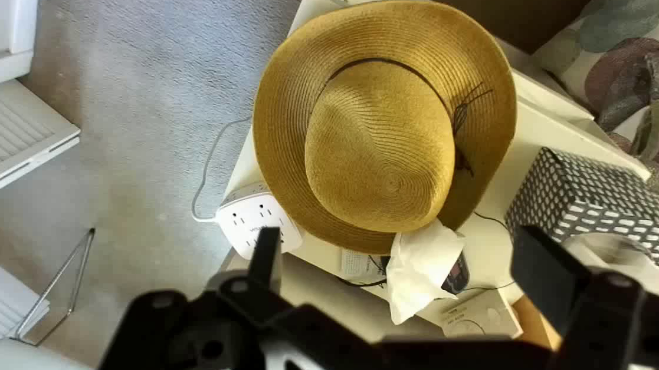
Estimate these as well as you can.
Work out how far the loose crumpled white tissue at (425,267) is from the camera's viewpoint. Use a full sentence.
From the viewpoint of this photo, the loose crumpled white tissue at (425,267) is 20.8 inches away.
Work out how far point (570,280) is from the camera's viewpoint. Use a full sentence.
Measured from the camera, point (570,280) is 5.0 inches away.
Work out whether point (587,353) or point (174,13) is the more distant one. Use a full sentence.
Ranking point (587,353) and point (174,13) by depth, the farther comes out as point (174,13).
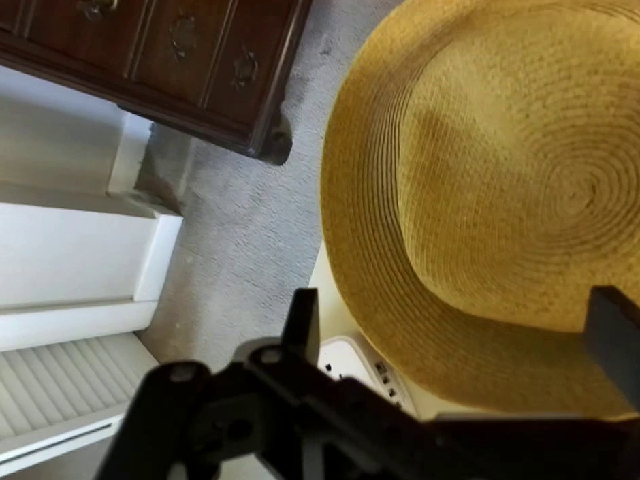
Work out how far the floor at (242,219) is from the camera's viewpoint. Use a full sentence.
From the viewpoint of this photo, the floor at (242,219) is 50.5 inches away.
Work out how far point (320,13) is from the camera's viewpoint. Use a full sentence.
Measured from the camera, point (320,13) is 45.9 inches away.
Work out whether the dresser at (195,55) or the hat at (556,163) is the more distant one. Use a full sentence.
Ranking the dresser at (195,55) and the hat at (556,163) by depth, the farther comes out as the dresser.
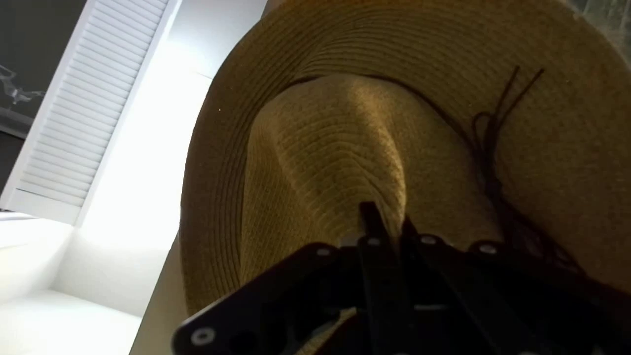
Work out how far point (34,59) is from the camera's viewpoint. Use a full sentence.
From the viewpoint of this photo, point (34,59) is 63.5 inches away.
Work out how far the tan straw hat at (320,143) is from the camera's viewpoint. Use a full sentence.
Measured from the camera, the tan straw hat at (320,143) is 6.4 inches away.
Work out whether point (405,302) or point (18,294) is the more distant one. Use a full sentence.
Ranking point (405,302) and point (18,294) by depth, the farther comes out as point (18,294).
